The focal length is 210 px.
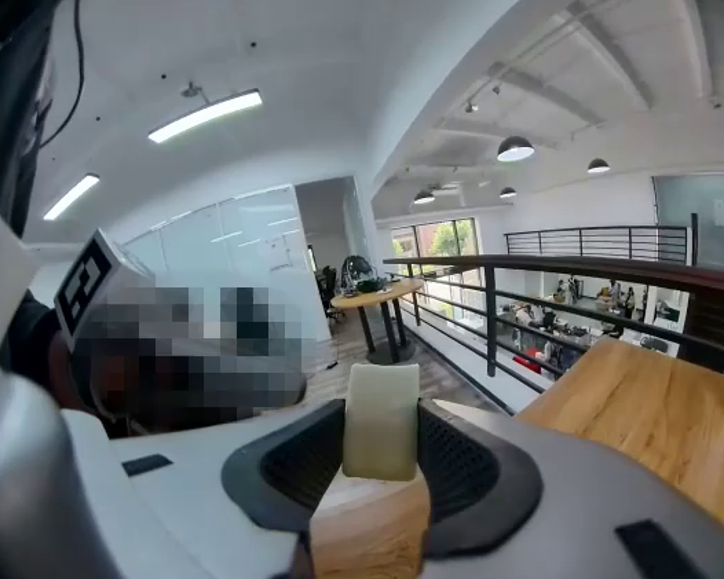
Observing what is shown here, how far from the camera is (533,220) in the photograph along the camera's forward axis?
5.433m

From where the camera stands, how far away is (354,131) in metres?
2.718

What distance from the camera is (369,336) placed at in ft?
7.773

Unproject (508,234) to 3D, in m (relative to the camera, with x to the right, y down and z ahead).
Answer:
(5.356, -2.117, 6.503)

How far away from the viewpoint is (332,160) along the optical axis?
2763 millimetres

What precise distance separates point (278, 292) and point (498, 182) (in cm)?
697.1

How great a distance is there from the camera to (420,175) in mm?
5198

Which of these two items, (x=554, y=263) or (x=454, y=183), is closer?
(x=554, y=263)

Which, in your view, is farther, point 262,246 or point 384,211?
point 384,211

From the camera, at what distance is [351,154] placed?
9.170ft

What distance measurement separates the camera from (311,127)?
2580 millimetres

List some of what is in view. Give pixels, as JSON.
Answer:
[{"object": "table", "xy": [671, 438]}, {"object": "food", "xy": [381, 420]}, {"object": "dark railing", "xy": [602, 268]}]

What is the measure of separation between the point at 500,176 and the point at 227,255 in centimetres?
744.9

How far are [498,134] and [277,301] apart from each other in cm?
559.0

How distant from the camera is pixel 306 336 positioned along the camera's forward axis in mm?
3020

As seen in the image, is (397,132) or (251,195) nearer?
(397,132)

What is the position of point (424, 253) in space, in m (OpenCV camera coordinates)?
(2.024, -1.186, 6.535)

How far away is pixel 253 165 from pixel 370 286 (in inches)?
94.45
